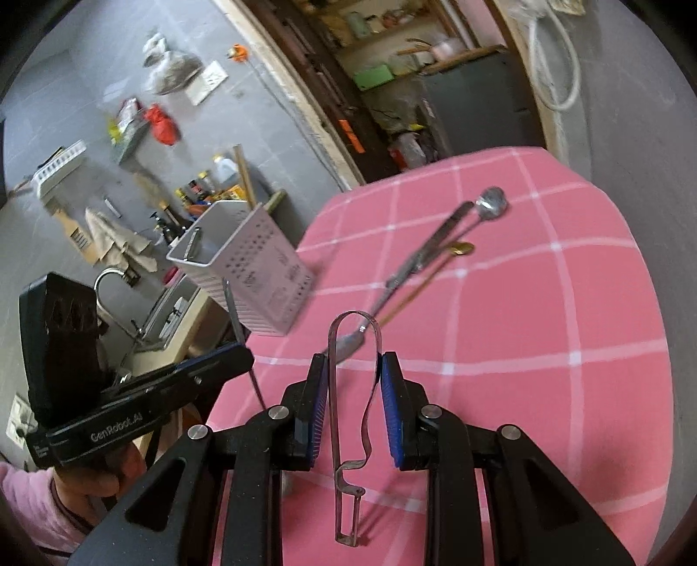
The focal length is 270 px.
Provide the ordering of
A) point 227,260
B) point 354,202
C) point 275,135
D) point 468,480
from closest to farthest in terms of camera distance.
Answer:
point 468,480, point 227,260, point 354,202, point 275,135

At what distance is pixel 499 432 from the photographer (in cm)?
6.6

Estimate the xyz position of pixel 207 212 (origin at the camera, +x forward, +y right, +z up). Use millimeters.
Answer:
(317, -193, 111)

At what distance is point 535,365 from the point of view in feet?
0.499

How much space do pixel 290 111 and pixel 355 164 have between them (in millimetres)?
288

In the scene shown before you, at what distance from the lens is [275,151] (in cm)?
77.8

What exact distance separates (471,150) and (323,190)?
67.4 centimetres

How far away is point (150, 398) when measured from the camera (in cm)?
9.5

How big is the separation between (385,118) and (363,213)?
1729 mm

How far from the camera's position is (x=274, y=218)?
3.233 ft

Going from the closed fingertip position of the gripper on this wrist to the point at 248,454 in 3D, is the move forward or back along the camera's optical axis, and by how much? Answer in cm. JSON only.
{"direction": "back", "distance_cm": 7.0}

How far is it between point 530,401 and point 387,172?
1.571 m

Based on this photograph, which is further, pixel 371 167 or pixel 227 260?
pixel 371 167

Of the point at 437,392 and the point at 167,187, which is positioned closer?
the point at 437,392

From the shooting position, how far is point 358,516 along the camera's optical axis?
13.8 cm

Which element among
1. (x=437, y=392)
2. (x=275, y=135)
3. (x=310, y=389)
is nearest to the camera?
(x=310, y=389)

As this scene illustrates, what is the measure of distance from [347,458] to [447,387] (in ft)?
0.305

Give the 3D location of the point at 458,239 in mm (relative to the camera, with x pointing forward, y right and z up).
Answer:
(289, 125, 63)

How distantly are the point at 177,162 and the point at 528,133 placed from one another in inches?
58.59

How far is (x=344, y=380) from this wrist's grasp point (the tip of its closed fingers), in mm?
112

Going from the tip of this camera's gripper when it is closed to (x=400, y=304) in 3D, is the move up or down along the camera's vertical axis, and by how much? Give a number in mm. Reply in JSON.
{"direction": "up", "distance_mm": 26}

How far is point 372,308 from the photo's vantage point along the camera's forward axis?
287 millimetres

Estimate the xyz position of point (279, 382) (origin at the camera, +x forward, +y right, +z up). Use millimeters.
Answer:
(273, -76, -96)

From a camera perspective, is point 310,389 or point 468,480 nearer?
point 468,480

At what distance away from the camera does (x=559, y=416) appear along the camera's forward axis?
120mm

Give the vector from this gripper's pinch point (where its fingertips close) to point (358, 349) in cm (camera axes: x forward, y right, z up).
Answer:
(12.2, 0.7, -1.6)

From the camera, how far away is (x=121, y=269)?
723 mm
